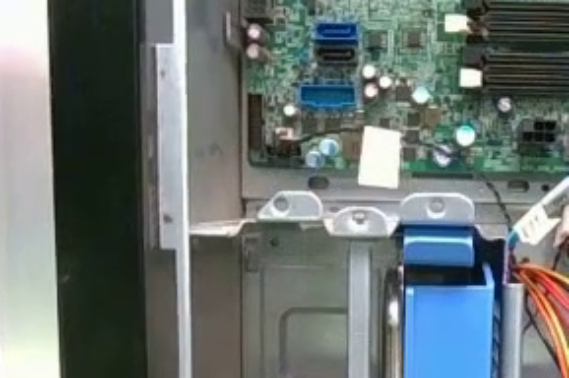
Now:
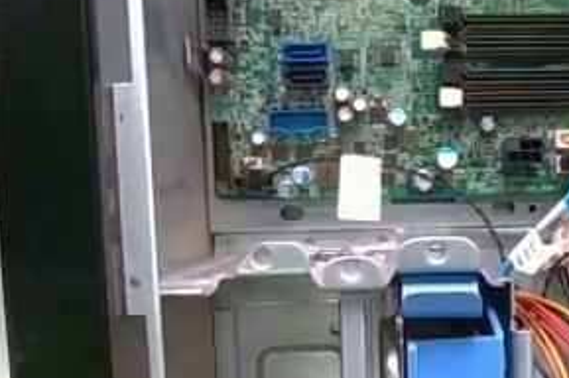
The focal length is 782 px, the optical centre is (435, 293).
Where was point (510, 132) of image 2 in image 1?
[527, 114]
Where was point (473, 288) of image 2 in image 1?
[468, 241]
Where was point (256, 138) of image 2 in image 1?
[288, 110]
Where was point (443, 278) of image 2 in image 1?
[442, 231]
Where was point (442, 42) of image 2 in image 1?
[464, 26]
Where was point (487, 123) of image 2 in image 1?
[504, 104]
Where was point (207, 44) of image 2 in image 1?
[246, 21]
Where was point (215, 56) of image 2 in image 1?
[253, 32]
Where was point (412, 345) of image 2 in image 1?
[410, 290]
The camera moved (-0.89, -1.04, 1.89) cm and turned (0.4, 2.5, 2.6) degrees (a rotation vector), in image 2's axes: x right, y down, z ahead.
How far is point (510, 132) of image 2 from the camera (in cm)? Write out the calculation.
Same point in image 1: (527, 114)
Lens distortion: small
Without the rotation = (527, 114) rotated by (-0.4, -2.5, -2.6) degrees = (484, 117)
Disparity in x = 484 - 510 = -26 px
Pixels from centre = 484 - 435 = 49 px
Depth = (focal length * move right - pixels from centre * move ahead) / disparity = (782 * (-0.89) - 49 * 1.89) / (-26) = (-695.98 - 92.61) / (-26) = -788.59 / (-26) = 30.3 cm
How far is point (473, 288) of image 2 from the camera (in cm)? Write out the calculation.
Same point in image 1: (468, 241)
Lens distortion: small
Without the rotation = (468, 241) rotated by (-0.4, -2.5, -2.6) degrees = (432, 246)
Disparity in y = 246 - 288 = -42 px
Pixels from centre = 246 - 293 = -47 px
Depth = (focal length * move down - pixels from centre * move ahead) / disparity = (782 * (-1.04) - (-47) * 1.89) / (-42) = (-813.28 - (-88.83)) / (-42) = -724.45 / (-42) = 17.2 cm
